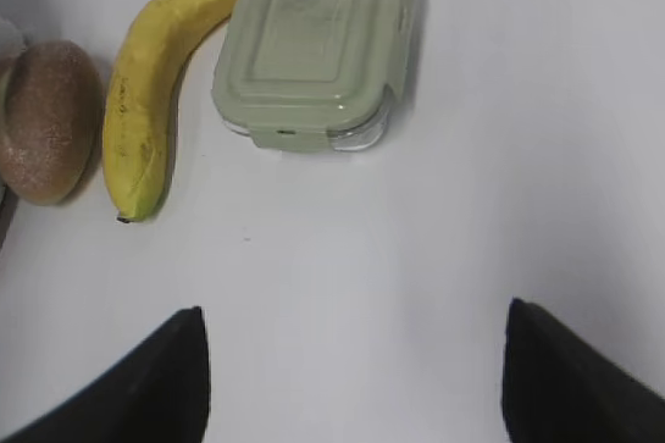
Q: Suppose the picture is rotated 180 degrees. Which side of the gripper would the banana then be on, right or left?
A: Right
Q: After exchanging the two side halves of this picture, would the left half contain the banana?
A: No
